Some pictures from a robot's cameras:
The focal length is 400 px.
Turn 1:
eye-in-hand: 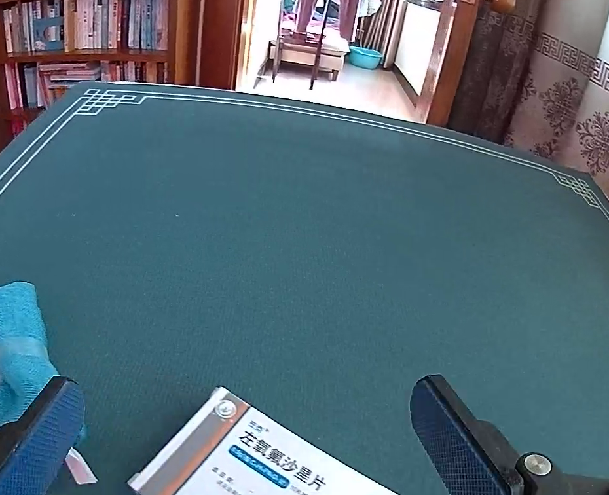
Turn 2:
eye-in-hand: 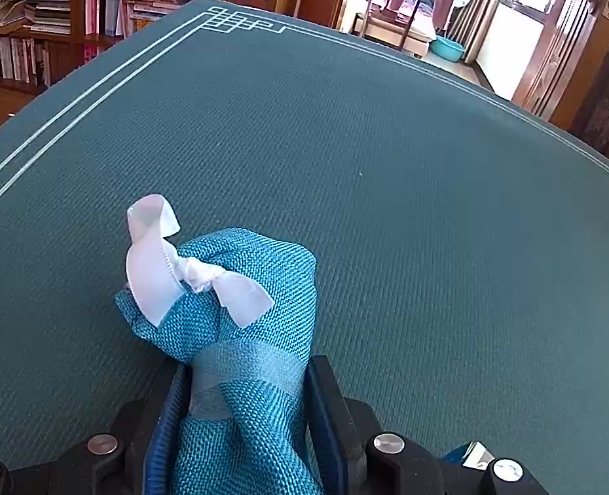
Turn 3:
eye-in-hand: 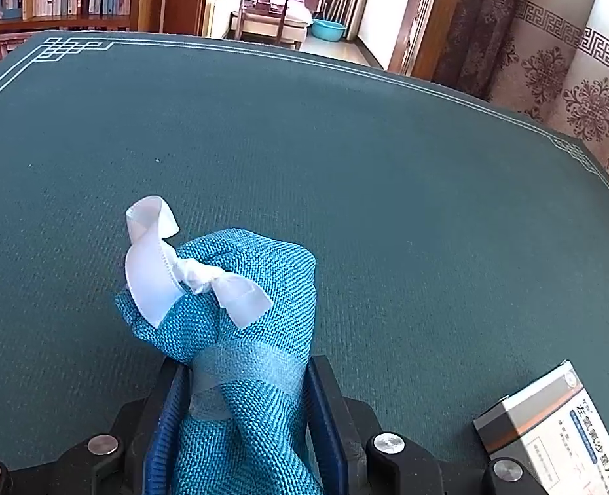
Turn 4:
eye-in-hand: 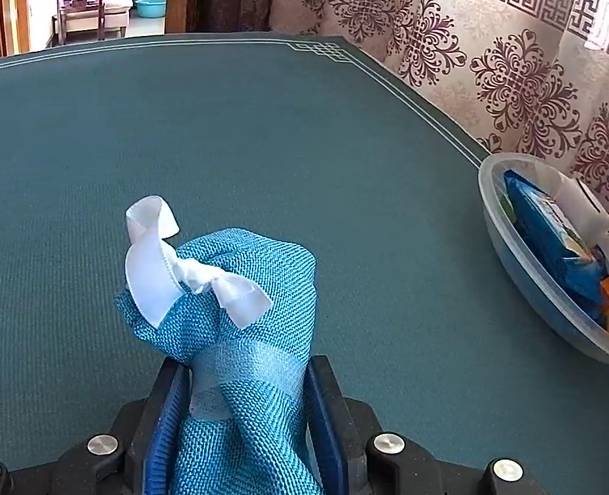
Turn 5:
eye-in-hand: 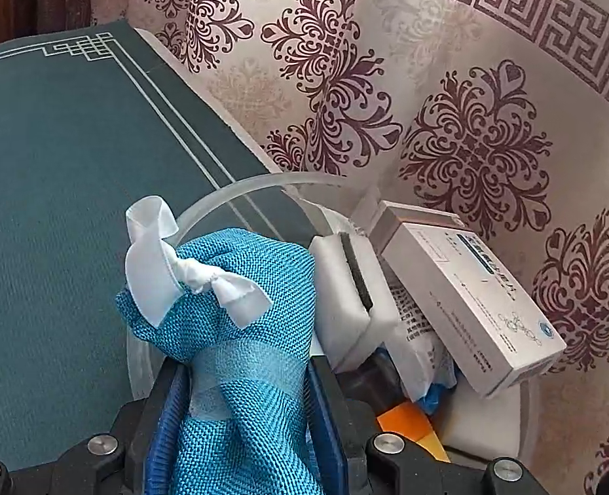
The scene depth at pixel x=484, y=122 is 10.0 inches.
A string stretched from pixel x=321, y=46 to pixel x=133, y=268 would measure 13.2 inches.
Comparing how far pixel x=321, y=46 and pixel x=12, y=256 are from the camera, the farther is pixel x=321, y=46.
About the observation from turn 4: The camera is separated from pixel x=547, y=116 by 13.0 inches.
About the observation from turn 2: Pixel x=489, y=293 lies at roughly 7.4 inches from the camera.
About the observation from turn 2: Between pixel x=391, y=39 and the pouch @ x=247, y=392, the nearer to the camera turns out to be the pouch @ x=247, y=392.
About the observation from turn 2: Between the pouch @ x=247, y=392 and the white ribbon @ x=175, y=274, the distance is 1.4 inches.
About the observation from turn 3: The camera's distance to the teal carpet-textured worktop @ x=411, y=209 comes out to 9.9 inches.
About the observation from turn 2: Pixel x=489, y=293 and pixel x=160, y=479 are 6.7 inches apart.
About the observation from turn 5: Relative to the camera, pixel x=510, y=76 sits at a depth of 8.9 inches.
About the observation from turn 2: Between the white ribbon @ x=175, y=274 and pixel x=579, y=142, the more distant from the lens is pixel x=579, y=142.
